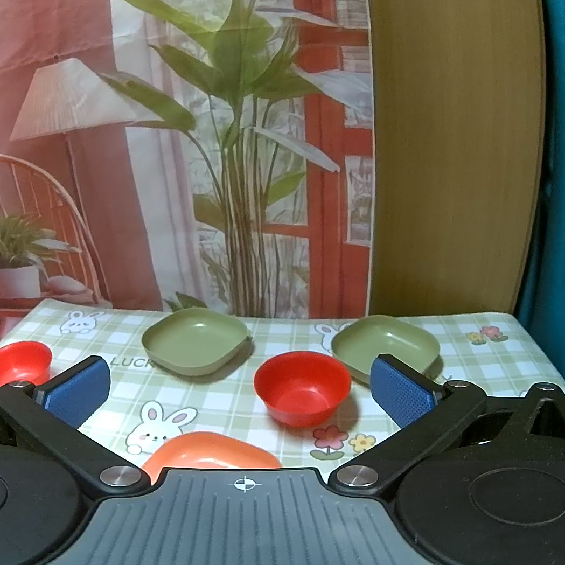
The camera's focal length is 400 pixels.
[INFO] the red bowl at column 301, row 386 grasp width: 10.8 cm
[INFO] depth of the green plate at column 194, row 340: 63.3 cm
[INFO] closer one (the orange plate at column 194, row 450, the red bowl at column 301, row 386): the orange plate
